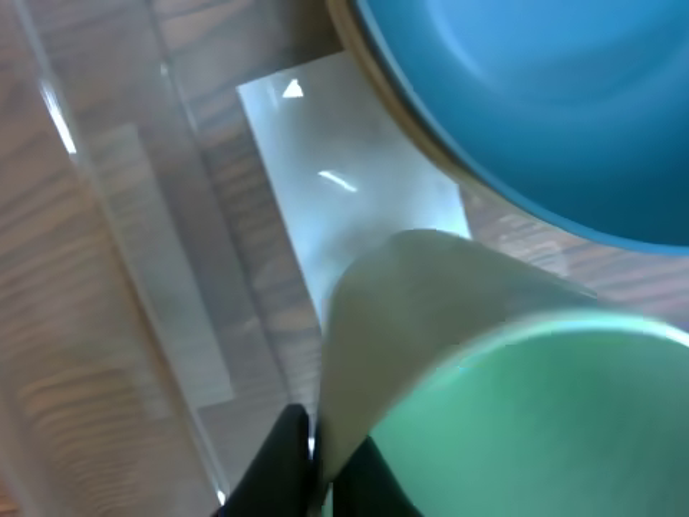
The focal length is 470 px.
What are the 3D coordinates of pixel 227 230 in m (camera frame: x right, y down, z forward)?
(-0.048, -0.012, 0.190)

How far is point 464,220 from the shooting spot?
7.84 inches

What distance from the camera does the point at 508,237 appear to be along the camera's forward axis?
0.205 meters

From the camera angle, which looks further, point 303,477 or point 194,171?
point 194,171

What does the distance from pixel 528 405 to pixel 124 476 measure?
0.608 feet

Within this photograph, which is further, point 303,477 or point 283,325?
point 283,325

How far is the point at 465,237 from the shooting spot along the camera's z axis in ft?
0.660

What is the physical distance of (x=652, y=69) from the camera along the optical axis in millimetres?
176

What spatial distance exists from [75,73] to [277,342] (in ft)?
0.436

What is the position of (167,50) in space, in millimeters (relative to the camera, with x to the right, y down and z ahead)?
(-67, -78, 172)

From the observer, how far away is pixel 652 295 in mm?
220

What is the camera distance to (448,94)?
170mm

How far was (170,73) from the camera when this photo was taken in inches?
6.83

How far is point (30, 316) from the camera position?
0.189 meters

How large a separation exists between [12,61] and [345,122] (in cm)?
12.6

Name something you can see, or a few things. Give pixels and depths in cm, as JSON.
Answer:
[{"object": "green cup", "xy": [537, 402], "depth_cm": 12.7}, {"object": "blue bowl", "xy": [580, 99], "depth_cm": 18.0}]

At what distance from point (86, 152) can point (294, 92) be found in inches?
3.33

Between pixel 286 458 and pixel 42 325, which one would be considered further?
pixel 42 325
